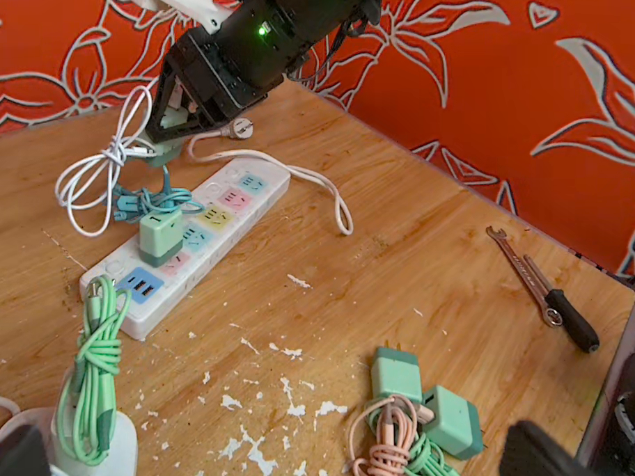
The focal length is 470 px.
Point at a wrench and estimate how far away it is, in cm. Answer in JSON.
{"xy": [553, 321], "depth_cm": 56.2}
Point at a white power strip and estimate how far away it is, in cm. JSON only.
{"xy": [246, 187], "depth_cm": 60.7}
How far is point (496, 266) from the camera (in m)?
0.628
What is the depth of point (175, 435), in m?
0.381
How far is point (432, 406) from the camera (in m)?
0.414
